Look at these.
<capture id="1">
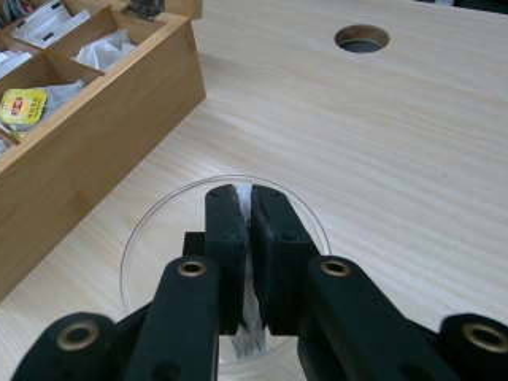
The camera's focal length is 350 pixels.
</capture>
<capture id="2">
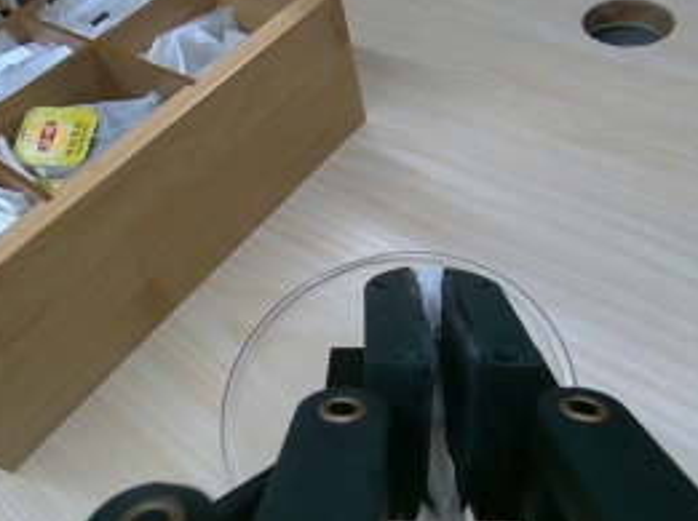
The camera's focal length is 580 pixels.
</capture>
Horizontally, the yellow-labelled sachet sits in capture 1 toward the left.
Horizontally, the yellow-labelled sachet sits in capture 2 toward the left.
